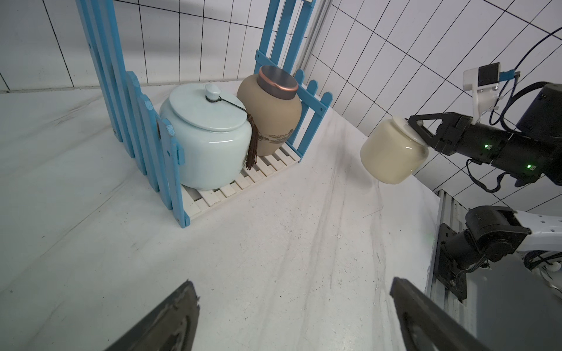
> Depth to the tan-brown jar at (271, 121), please. I need it in centimeters. Answer in a sentence.
The tan-brown jar at (271, 121) lies at roughly 33.6 centimeters from the camera.
> Is the distance from the camera to the cream jar at (392, 152) smaller than the distance from the camera to the pale-blue jar at (209, 145)? Return a boolean.
false
> Work out which of point (103, 296) and point (220, 179) is closer to the camera. Answer in a sentence.
Measured from the camera, the closer of point (103, 296) and point (220, 179) is point (103, 296).
> Determine whether point (425, 332) or point (442, 44) is closer to the camera. Answer in a sentence.
Comparing point (425, 332) with point (442, 44), the nearer to the camera is point (425, 332).
> How far does point (155, 62) lie from the point of view of this shot (centimeters)? Answer in a sentence.
Point (155, 62) appears at a camera distance of 44.7 centimeters.
